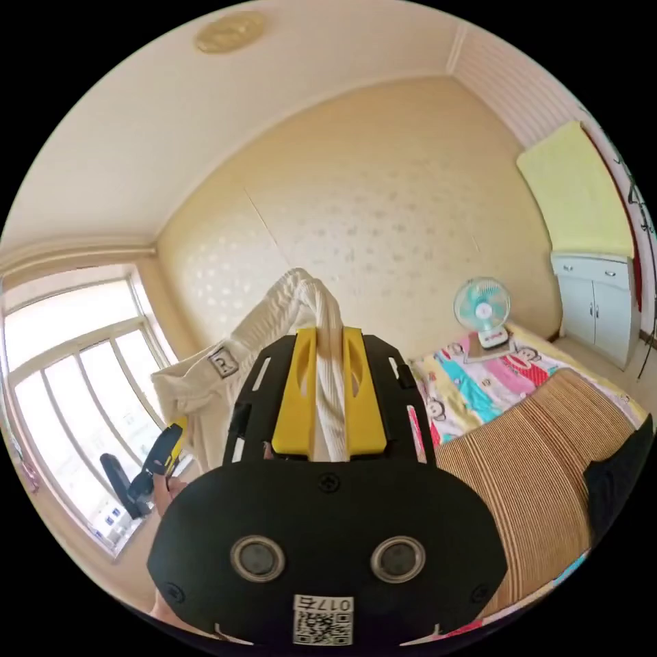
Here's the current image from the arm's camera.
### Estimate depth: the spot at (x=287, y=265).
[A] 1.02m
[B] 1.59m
B

